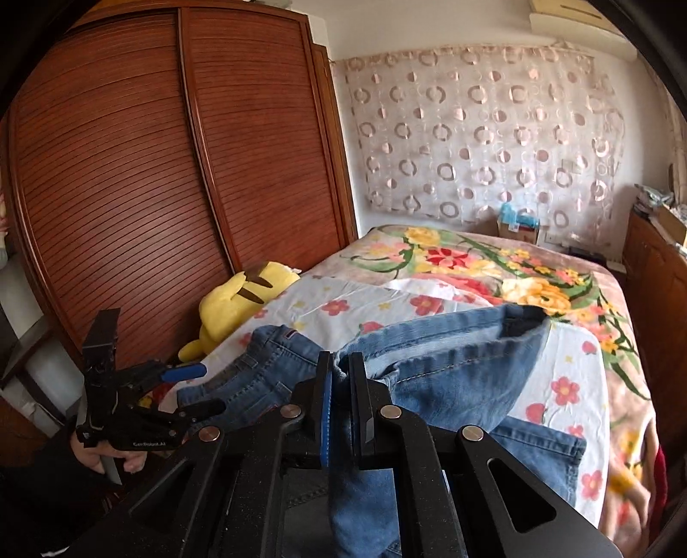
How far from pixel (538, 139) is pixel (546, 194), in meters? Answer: About 0.403 meters.
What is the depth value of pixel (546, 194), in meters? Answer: About 1.403 meters.
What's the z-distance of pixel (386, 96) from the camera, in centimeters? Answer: About 165.7 centimeters.
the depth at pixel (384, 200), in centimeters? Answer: About 223.3 centimeters.
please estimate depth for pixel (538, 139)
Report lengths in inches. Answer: About 48.4 inches.
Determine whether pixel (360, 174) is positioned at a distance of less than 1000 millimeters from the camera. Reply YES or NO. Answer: NO.
